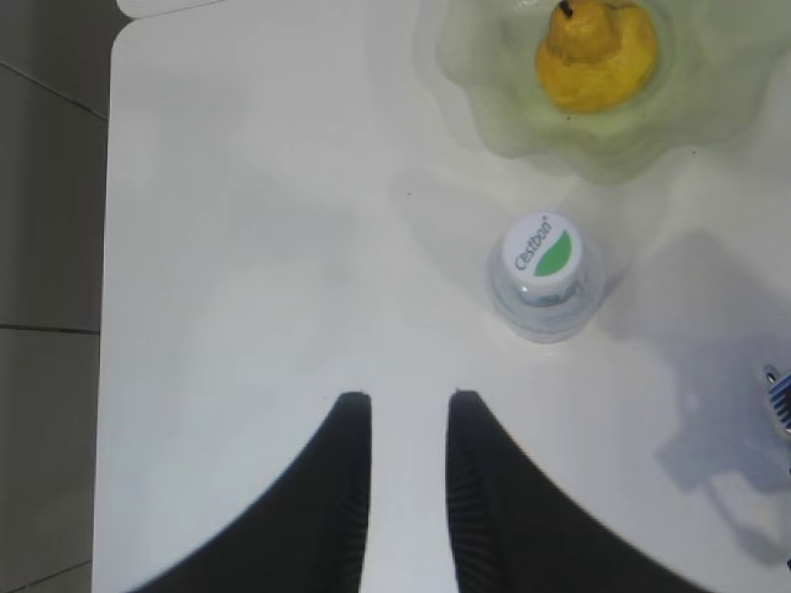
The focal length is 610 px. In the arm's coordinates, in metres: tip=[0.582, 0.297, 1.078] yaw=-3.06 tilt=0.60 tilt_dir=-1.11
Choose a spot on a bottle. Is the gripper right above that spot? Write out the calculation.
Bottle: pixel (545, 272)
Where the gripper would land: (509, 407)
Offset right in the image ≈ 0.027 m
Offset up in the image ≈ 0.057 m
Image right, in the arm's axes = (cos(yaw), sin(yaw)) = (cos(-3.06), sin(-3.06)) = (-0.997, -0.082)
Image up, in the arm's axes = (-sin(yaw), cos(yaw)) = (0.082, -0.997)
Move = offset right * image right + offset up * image up = 0.027 * (-0.997, -0.082) + 0.057 * (0.082, -0.997) = (-0.022, -0.059) m
New position = tip + move = (0.582, 0.297) + (-0.022, -0.059) = (0.560, 0.238) m
Length of the move = sqrt((-0.022)^2 + (-0.059)^2) = 0.063 m
Lined up (within 0.02 m)? 0.063 >= 0.02, so no
